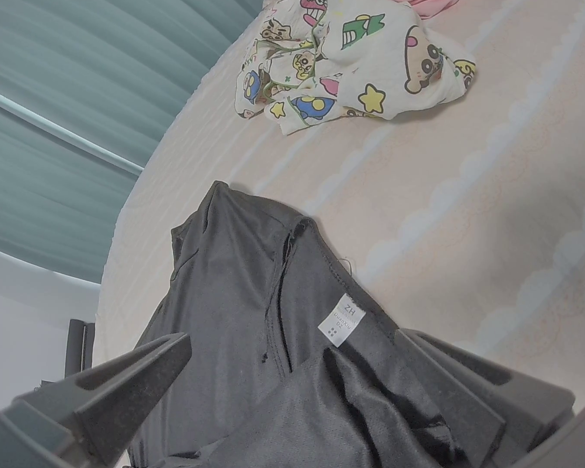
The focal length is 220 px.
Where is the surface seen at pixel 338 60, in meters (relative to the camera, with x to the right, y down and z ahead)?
(0.044, -0.161, 0.174)

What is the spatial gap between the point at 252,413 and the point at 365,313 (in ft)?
0.42

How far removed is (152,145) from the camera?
4.414 feet

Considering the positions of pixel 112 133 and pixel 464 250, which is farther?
pixel 112 133

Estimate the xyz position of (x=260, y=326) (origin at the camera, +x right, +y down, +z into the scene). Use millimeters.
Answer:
(-27, 81, 188)

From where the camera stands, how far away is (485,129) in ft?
0.38

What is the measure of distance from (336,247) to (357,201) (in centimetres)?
3.8

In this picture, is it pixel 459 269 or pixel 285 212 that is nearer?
pixel 459 269

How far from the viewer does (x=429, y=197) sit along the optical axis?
134 mm

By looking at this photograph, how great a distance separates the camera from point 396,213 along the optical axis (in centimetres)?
14.7

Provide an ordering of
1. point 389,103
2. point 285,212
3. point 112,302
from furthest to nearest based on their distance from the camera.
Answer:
point 112,302 > point 285,212 > point 389,103

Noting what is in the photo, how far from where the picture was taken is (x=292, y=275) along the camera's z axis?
18.4 cm

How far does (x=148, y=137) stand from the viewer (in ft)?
4.23

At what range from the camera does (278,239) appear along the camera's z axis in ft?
0.64

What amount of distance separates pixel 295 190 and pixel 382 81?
0.401ft

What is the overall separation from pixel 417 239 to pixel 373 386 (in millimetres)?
94

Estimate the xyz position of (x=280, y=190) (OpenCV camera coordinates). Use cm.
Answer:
(-1.2, -4.6, 23.3)

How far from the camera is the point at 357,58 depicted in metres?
0.15

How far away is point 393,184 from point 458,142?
0.06m

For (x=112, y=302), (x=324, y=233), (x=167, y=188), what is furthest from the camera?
(x=112, y=302)

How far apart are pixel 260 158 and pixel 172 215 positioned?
277 millimetres

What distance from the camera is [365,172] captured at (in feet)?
0.56

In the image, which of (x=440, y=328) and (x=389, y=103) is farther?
(x=389, y=103)
